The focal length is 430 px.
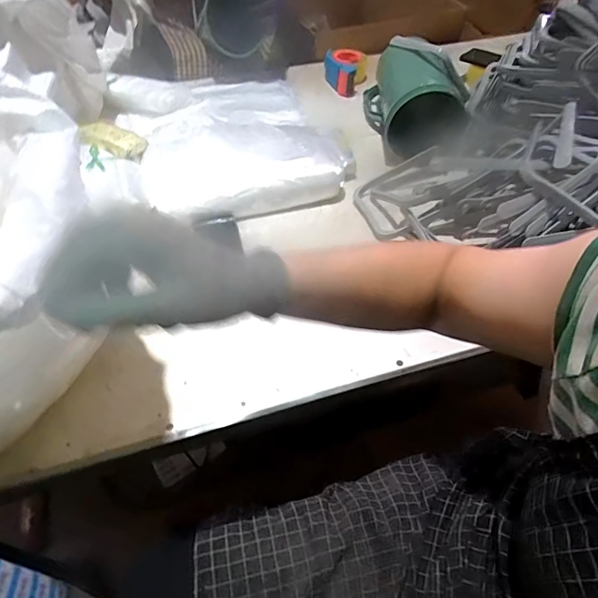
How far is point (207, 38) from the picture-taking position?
1.14 m

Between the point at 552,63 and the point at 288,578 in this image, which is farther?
the point at 552,63

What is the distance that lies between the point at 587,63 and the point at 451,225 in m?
0.34

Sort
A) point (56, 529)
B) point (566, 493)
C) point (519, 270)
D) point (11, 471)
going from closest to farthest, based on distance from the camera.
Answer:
point (566, 493)
point (519, 270)
point (11, 471)
point (56, 529)

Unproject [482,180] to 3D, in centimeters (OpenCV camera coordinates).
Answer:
(31.3, -20.2, 72.9)

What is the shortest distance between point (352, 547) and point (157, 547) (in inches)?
28.16

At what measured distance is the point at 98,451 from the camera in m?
0.54

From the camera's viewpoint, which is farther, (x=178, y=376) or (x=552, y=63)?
(x=552, y=63)

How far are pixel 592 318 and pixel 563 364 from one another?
34mm

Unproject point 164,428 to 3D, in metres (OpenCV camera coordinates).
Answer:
(-0.171, 0.164, 0.543)

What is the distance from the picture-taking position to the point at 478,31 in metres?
1.88

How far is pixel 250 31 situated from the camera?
1092 mm

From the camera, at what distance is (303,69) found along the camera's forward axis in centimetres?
118.7

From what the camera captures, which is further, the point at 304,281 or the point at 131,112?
the point at 131,112

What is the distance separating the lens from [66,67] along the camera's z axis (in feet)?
2.73

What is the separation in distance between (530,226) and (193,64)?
3.309ft

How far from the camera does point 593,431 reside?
0.25 m

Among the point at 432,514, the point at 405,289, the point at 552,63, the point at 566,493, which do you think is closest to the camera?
the point at 566,493

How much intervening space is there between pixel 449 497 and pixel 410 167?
0.59 m

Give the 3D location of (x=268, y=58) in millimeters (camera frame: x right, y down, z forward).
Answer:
(-84, -662, 1178)

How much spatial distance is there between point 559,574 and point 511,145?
80.3cm

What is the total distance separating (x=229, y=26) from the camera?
1.08m

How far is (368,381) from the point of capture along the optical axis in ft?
1.94
